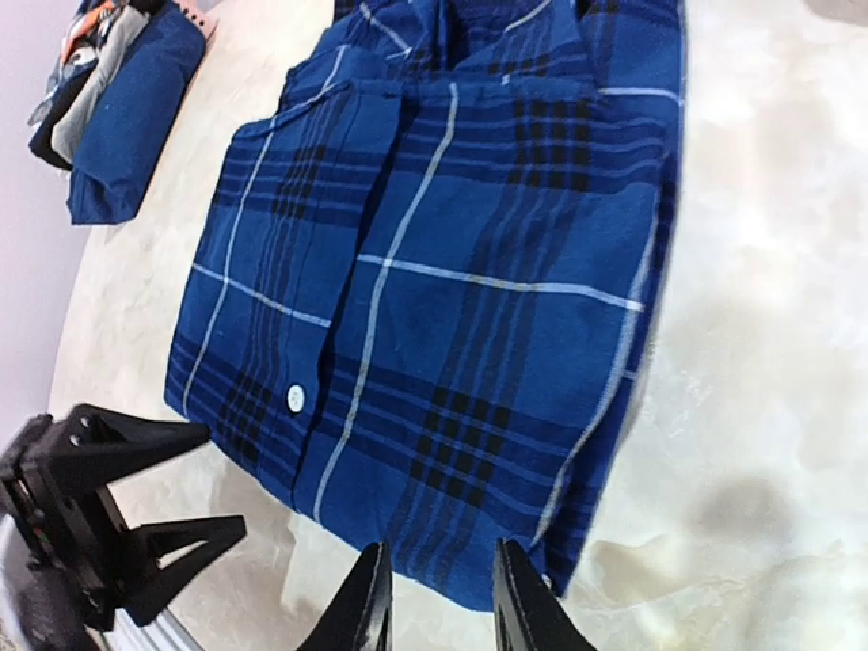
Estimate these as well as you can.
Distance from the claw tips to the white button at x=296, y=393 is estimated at 5 inches.
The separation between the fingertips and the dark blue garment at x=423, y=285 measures 5 inches.
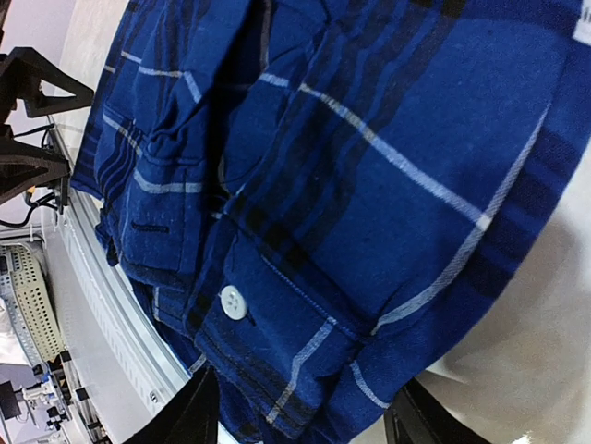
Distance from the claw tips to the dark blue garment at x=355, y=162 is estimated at 3 inches.
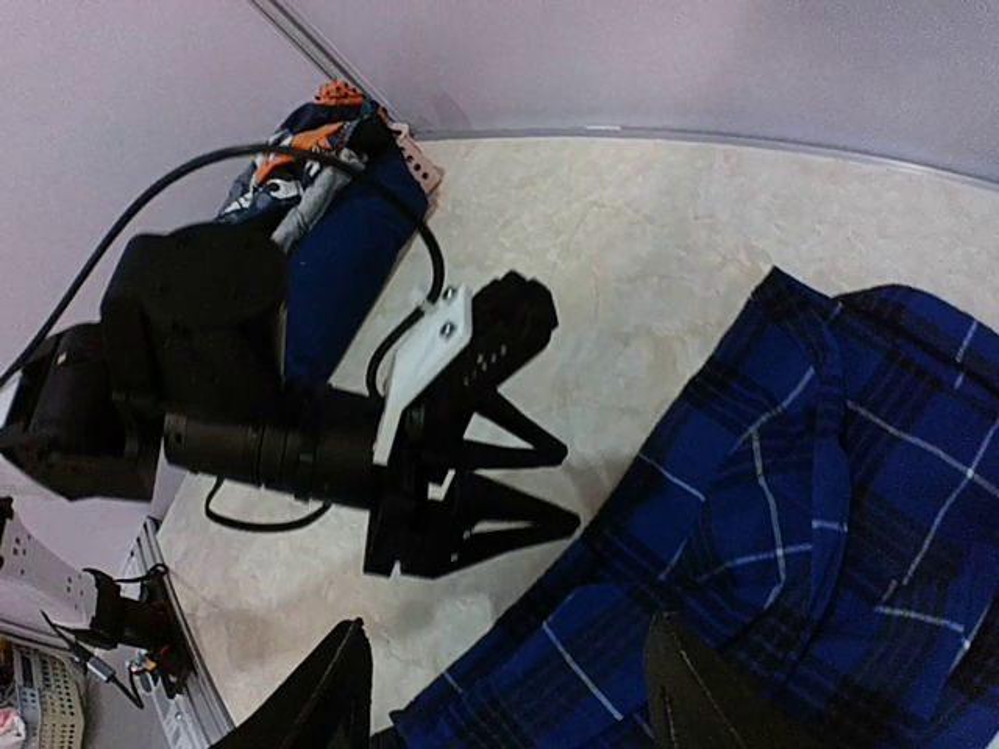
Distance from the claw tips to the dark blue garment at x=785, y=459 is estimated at 8 inches.
